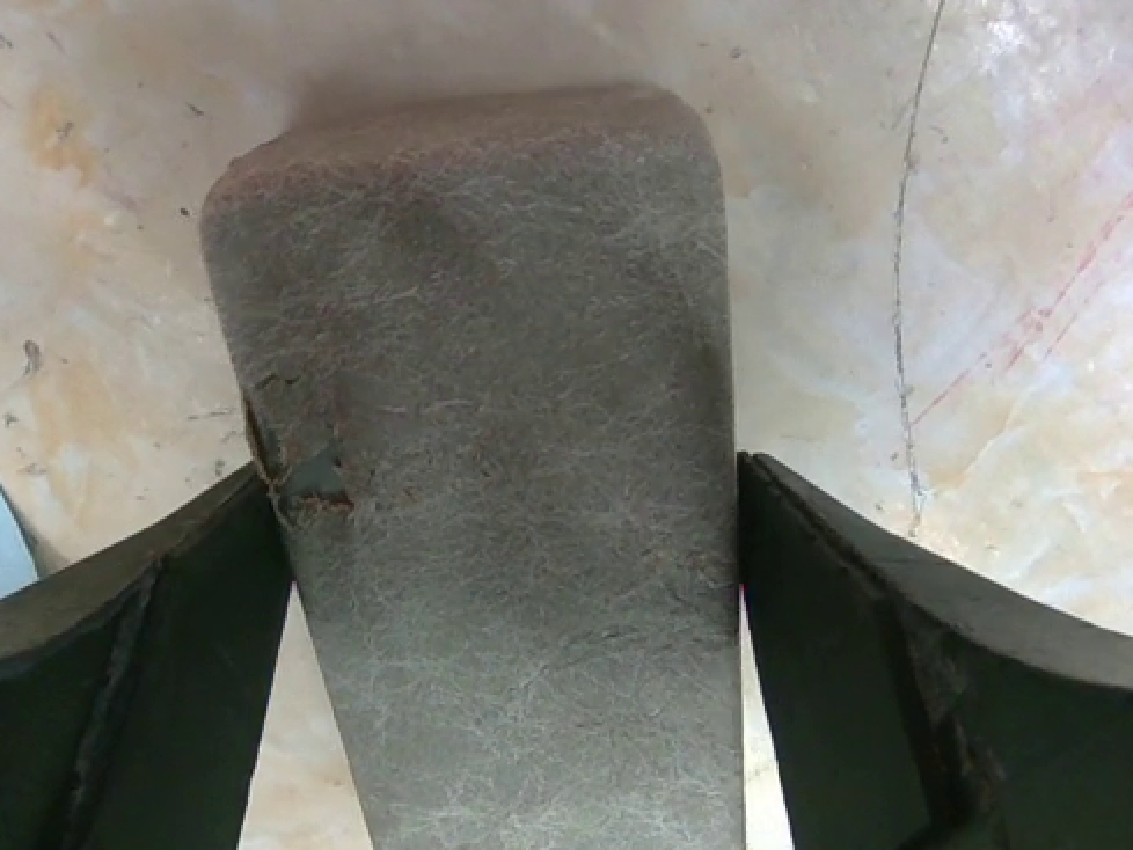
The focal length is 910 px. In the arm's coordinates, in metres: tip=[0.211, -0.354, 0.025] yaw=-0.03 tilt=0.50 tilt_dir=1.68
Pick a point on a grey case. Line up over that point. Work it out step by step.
Grey case: at (478, 316)
Where the gripper would land: (518, 479)
Error right in the image ≈ -0.002 m
Error up in the image ≈ 0.037 m
Image right, in the arm's axes = (cos(yaw), sin(yaw)) = (cos(-0.03), sin(-0.03)) = (1.000, -0.030)
Image up, in the arm's axes = (-sin(yaw), cos(yaw)) = (0.030, 1.000)
Move = error right · image right + error up · image up = -0.002 · (1.000, -0.030) + 0.037 · (0.030, 1.000) = (-0.001, 0.037) m
Target = tip + move = (0.211, -0.354) + (-0.001, 0.037) = (0.210, -0.317) m
Length of the move = √((-0.001)² + 0.037²) = 0.037 m
Lined up before moving (within 0.02 m)? 0.037 ≥ 0.02, so no
